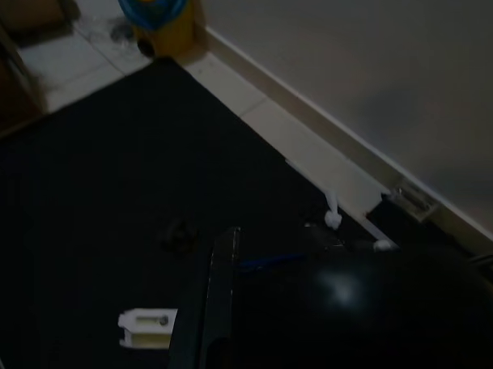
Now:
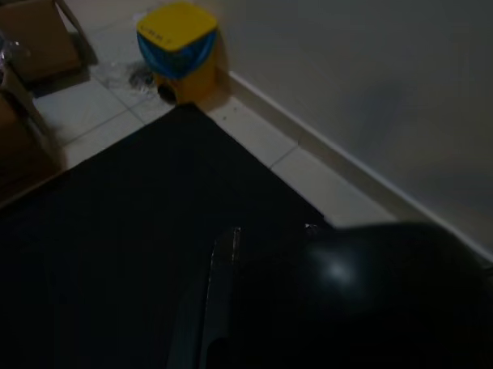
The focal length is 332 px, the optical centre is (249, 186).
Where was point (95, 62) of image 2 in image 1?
[78, 16]
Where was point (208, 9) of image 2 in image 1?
out of view
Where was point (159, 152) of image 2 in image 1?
[135, 100]
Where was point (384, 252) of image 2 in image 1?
on the gripper
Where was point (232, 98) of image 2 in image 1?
[209, 53]
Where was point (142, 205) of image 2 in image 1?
[117, 147]
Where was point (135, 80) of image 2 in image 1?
[116, 35]
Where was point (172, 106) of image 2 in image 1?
[150, 59]
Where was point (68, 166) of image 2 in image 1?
[49, 110]
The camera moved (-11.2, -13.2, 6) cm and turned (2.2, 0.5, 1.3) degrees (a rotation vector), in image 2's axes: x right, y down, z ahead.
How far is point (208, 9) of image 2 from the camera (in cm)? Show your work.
Same point in image 1: out of view, so can't triangulate
Depth ≈ 107.3 cm
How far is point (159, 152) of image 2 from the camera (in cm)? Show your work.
Same point in image 1: (135, 100)
Lens distortion: small
With the camera's turn undone = (135, 100) rotated by (-2.2, -0.5, -1.3) degrees = (131, 116)
Shift in y = 116 - 152 = -36 px
Pixels from centre = 116 - 186 = -70 px
Depth = (focal length × move down - pixels from centre × move ahead) / shift = (332 × (-13.2) - (-70) × 6) / (-36) = (-4382.4 - (-420)) / (-36) = -3962.4 / (-36) = 110.1 cm
